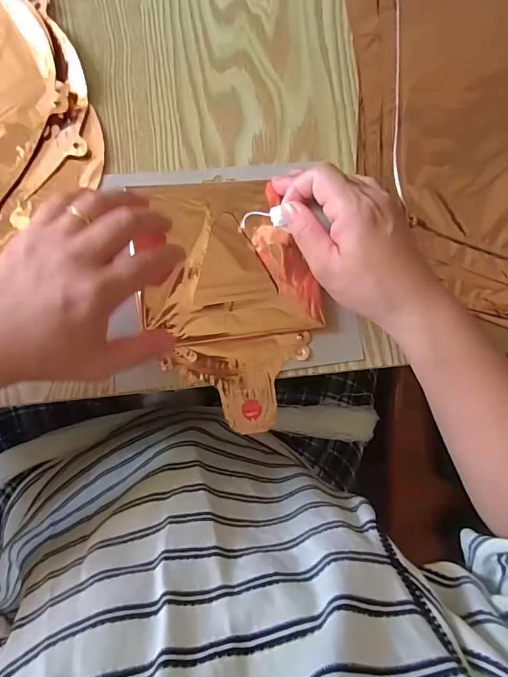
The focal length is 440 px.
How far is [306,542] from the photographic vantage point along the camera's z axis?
0.29m

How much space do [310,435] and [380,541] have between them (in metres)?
0.24

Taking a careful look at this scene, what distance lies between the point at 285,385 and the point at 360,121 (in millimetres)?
324

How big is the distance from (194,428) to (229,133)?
0.27 meters

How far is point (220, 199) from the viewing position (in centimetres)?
33.3

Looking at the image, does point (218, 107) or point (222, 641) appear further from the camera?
point (218, 107)

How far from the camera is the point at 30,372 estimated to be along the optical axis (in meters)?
0.24

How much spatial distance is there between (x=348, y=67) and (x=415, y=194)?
0.12m

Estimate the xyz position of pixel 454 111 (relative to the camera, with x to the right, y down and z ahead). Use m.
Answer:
(0.168, -0.194, 0.379)

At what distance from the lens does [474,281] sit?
0.38m

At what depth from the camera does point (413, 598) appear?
261 mm

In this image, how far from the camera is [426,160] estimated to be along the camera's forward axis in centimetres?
37.4

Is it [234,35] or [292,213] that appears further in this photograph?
[234,35]

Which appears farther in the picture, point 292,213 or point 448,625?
point 292,213

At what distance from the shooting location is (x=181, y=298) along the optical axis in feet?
1.05

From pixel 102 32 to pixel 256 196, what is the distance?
176 millimetres

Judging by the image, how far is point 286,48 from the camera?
359mm

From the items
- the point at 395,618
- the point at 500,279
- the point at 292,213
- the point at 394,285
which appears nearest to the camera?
the point at 395,618

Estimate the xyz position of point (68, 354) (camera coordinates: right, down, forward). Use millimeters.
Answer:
(-108, 9, 244)

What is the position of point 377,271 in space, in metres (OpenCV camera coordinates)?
(0.076, -0.043, 0.278)

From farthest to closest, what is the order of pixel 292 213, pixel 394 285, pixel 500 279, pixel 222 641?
pixel 500 279 → pixel 292 213 → pixel 394 285 → pixel 222 641

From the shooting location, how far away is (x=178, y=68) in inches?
13.35

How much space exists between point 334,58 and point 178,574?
40.4cm
